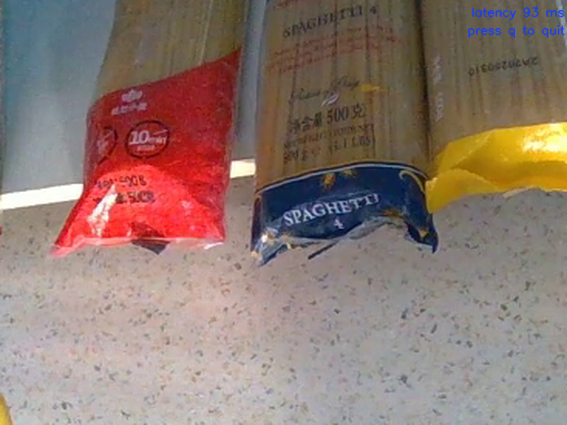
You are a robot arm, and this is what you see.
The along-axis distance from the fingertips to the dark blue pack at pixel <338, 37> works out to 20.8 centimeters.
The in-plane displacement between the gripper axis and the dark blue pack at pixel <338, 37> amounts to 1.4 centimeters to the right and 1.6 centimeters up.
